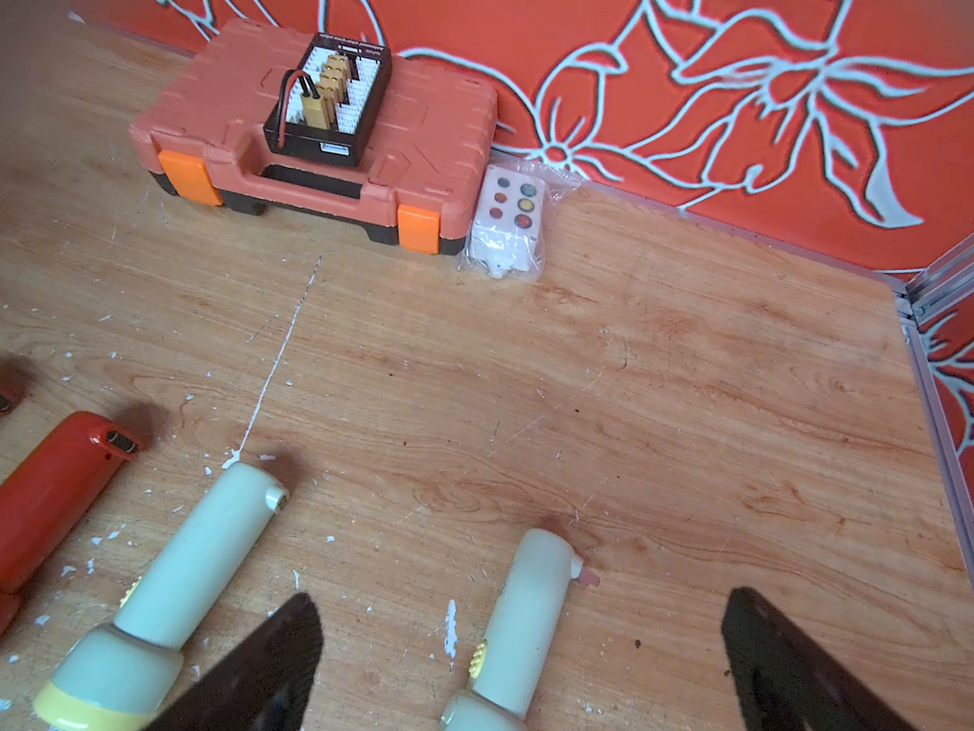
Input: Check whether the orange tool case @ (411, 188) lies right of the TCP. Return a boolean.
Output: False
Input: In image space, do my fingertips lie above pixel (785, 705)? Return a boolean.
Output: True
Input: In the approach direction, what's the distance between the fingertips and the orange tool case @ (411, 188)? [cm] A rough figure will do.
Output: 31
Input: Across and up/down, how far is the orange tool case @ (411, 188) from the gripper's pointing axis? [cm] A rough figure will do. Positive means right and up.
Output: (-9, 6)
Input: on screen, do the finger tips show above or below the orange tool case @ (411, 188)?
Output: Below
